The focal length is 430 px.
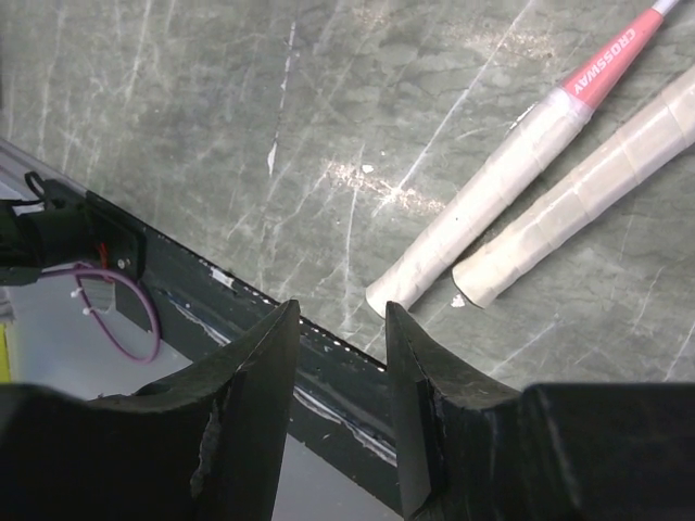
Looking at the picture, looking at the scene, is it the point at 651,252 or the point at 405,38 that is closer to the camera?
the point at 651,252

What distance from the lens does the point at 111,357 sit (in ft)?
1.79

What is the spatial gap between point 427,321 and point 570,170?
13.1cm

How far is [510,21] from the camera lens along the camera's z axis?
224 mm

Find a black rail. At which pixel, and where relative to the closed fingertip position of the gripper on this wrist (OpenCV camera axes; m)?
(218, 282), offset (-0.123, 0.004, 0.250)

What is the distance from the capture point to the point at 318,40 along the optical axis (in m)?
0.29

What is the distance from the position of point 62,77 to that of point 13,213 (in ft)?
0.53

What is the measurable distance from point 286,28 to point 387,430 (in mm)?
305

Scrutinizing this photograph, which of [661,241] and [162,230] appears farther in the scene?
[162,230]

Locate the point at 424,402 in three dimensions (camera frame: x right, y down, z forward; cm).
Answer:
(1.1, 2.2, 6.7)

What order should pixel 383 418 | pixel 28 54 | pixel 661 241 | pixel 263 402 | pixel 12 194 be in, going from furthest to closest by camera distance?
pixel 12 194 > pixel 28 54 > pixel 383 418 > pixel 661 241 > pixel 263 402

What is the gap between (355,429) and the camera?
343 millimetres

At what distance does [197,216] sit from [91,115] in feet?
0.62

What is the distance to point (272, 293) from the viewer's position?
367mm

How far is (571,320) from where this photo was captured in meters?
0.24

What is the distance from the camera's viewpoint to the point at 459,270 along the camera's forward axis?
0.803 ft

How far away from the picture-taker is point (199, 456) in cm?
5.9

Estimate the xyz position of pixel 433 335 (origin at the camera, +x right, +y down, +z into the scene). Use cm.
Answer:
(5.3, 5.3, 29.1)
